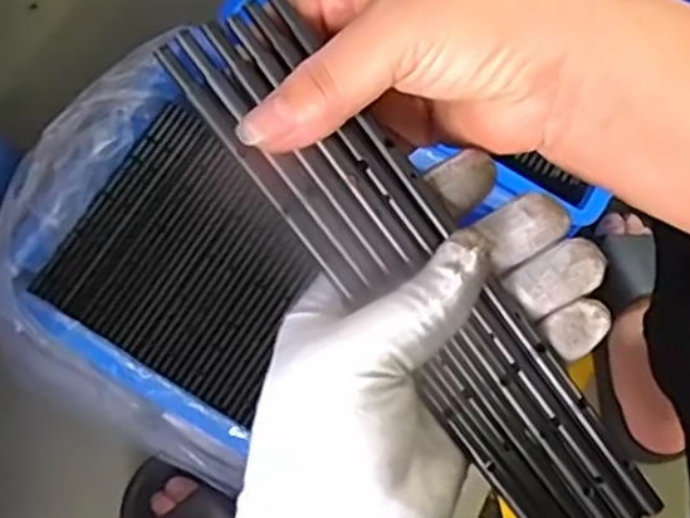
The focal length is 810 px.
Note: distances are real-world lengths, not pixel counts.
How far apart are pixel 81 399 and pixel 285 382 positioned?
0.510 meters

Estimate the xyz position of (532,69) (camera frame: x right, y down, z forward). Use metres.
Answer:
(0.059, -0.059, 0.252)

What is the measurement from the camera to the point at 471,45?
24.6cm

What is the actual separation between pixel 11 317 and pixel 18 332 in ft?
0.046

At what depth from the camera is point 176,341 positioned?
0.723 metres

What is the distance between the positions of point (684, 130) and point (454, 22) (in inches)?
3.28

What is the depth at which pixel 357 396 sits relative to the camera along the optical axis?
236 millimetres

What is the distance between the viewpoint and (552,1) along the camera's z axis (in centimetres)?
24.7

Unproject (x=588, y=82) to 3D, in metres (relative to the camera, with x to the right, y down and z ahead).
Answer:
(0.078, -0.056, 0.257)

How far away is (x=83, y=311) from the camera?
28.27 inches

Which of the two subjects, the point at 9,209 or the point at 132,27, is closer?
the point at 9,209

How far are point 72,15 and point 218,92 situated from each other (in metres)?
0.717

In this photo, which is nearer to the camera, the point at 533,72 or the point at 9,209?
the point at 533,72

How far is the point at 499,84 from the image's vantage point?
0.255m

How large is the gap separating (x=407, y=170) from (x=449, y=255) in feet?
0.118

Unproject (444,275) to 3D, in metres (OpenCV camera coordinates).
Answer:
(0.032, 0.005, 0.257)

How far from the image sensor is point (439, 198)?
281 mm

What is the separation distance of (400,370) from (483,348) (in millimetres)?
46

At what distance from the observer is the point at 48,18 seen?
0.902 meters

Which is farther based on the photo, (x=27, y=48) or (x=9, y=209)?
(x=27, y=48)

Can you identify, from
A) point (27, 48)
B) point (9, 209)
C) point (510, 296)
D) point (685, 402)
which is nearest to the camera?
point (510, 296)

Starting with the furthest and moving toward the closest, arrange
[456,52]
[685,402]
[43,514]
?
[43,514], [685,402], [456,52]

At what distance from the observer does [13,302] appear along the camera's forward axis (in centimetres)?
68.6
